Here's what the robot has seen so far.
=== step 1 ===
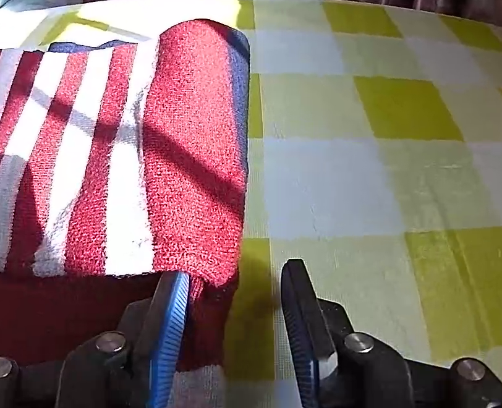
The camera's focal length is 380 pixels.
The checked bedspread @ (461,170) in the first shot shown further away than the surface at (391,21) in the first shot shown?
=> no
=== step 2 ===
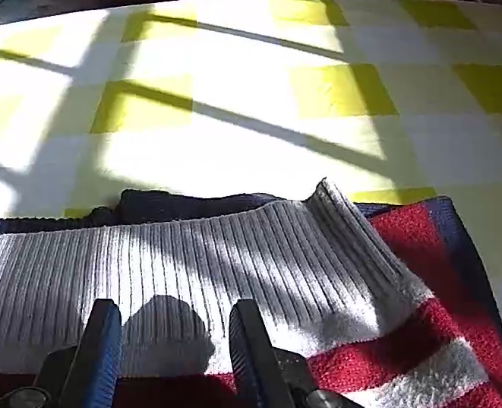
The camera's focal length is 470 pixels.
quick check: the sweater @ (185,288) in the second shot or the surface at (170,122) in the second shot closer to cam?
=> the sweater @ (185,288) in the second shot
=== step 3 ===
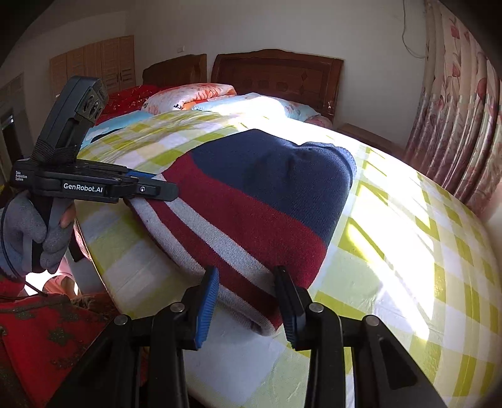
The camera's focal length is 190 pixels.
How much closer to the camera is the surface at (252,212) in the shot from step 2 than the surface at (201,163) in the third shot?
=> 4.6 cm
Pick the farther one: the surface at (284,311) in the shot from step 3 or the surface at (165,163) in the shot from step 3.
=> the surface at (165,163) in the shot from step 3
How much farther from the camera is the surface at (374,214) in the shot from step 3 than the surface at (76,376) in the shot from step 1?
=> 15.1 cm
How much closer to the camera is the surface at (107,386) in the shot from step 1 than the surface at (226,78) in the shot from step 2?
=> 20.8 cm
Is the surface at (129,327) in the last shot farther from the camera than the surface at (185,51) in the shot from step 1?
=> no
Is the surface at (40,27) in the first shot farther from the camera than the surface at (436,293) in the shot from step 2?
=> yes
